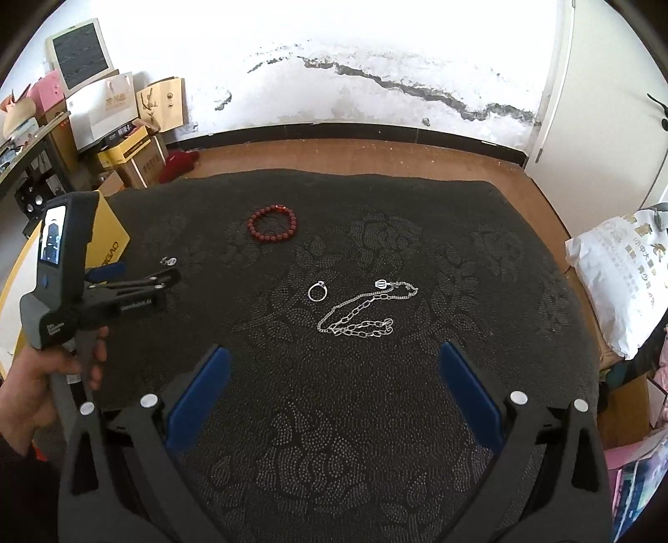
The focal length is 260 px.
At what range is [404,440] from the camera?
0.174 metres

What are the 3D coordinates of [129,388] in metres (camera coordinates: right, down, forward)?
(-0.224, 0.124, 0.190)

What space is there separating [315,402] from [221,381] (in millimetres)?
127

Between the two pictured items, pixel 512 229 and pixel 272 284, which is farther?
pixel 512 229

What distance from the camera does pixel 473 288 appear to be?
0.850 ft

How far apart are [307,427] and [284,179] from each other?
1.134 feet

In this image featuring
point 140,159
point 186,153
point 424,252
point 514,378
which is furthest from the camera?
point 186,153

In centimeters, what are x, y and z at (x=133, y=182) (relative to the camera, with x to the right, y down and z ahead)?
(-113.0, -51.2, 103.2)

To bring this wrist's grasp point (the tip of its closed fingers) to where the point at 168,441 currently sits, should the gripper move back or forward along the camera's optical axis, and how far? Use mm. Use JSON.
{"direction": "back", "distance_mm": 79}

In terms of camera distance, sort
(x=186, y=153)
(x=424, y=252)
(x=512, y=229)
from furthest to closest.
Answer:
(x=186, y=153) > (x=512, y=229) > (x=424, y=252)

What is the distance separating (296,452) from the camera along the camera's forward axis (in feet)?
0.559

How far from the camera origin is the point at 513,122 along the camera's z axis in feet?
3.625

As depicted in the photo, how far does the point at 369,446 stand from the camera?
17.3cm

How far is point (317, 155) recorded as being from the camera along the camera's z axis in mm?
1287

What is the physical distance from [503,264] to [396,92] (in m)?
1.320

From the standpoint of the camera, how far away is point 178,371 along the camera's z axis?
208 millimetres

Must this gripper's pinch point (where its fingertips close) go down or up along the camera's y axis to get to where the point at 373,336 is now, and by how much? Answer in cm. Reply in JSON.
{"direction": "down", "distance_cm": 2.1}

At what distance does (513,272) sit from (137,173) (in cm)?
165.6

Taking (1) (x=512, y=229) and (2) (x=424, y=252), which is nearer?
(2) (x=424, y=252)

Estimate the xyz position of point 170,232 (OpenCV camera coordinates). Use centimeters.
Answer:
(-24.6, -6.1, 32.2)

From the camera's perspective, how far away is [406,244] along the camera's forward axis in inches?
11.74

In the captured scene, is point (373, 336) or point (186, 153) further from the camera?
point (186, 153)

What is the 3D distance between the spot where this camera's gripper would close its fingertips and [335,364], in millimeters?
97

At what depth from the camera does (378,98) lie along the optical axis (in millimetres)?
1179

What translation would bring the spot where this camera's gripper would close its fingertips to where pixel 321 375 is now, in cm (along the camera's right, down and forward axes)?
(-1.3, 5.2, 8.2)

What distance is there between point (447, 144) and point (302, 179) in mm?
1383

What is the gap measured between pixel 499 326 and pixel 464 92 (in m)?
1.483
